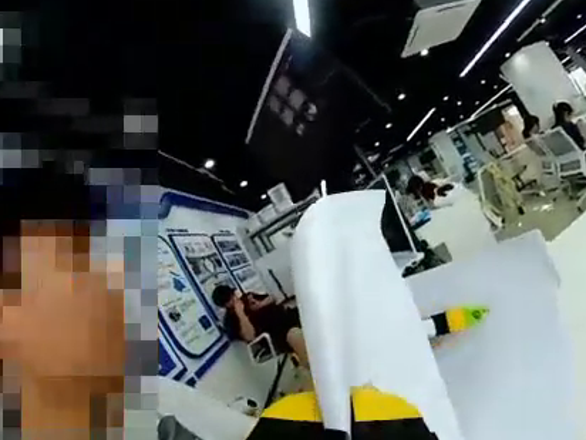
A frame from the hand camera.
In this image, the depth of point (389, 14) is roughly 2.59 meters.
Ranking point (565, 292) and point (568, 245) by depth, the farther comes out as point (568, 245).
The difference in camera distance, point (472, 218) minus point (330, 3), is -0.36 meters.
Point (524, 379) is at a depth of 0.27 meters.
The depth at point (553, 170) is 2.34 meters.
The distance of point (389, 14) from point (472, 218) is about 2.38 meters.
